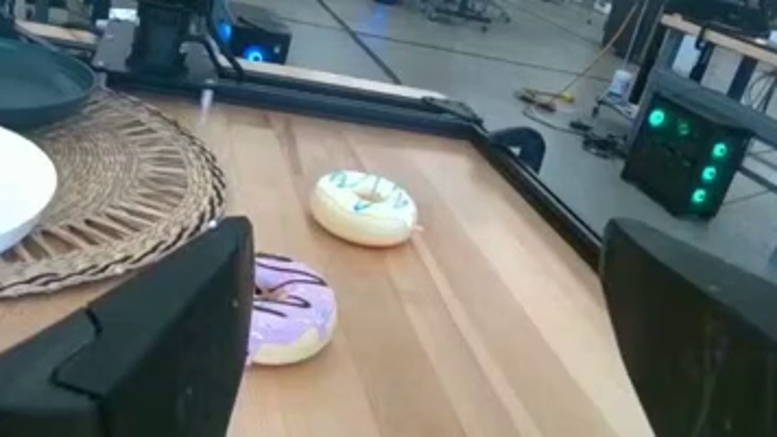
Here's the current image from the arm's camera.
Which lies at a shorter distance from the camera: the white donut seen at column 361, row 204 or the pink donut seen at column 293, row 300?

pink donut

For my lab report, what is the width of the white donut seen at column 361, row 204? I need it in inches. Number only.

3.2

